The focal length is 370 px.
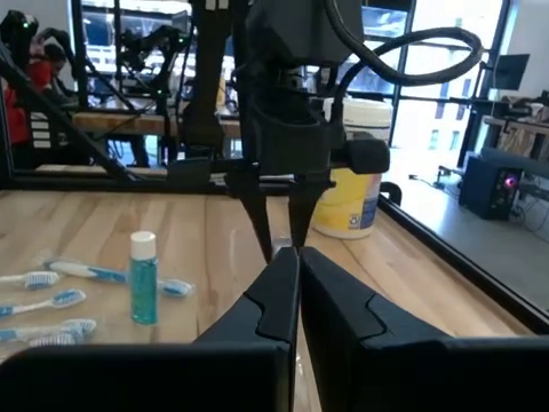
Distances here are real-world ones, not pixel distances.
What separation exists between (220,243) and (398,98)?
15.981 ft

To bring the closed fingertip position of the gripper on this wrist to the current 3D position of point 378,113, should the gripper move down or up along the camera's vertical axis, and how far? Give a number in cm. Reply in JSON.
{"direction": "up", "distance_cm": 14.9}

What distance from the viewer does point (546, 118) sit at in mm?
3217

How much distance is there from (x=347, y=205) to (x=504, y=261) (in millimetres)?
2366

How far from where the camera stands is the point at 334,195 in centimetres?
56.9

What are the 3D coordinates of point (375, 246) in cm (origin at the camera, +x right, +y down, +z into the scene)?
(15.5, 6.2, 57.3)

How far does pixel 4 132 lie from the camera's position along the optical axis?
2.090 ft

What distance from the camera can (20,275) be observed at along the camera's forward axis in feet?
1.321

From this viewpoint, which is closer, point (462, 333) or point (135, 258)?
point (135, 258)

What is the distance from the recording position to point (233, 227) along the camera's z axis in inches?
23.57

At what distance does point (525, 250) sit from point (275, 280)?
3.135m

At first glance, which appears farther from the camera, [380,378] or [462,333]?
[462,333]

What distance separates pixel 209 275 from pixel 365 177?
268 millimetres

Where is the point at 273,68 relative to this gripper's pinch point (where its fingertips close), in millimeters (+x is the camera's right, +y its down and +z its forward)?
(-9, -115, 151)

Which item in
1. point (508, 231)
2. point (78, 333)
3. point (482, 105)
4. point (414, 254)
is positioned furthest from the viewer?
point (482, 105)

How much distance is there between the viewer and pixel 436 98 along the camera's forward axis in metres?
4.806

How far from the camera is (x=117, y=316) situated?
1.201 feet

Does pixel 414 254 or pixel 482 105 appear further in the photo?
pixel 482 105

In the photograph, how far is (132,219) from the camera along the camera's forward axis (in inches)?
23.40

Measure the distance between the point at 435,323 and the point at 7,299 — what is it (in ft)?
1.467

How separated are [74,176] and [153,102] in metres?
1.293

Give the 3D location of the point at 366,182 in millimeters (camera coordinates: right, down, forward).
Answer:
(138, -36, 559)

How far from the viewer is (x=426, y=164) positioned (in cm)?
461.4

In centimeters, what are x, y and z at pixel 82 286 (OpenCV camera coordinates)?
(-21.2, 8.9, 40.7)

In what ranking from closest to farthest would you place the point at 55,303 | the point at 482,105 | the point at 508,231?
the point at 55,303 → the point at 508,231 → the point at 482,105

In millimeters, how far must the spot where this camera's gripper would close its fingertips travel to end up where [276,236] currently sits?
465

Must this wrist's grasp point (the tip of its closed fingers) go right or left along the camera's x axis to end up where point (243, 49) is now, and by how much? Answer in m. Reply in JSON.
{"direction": "left", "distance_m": 0.033}
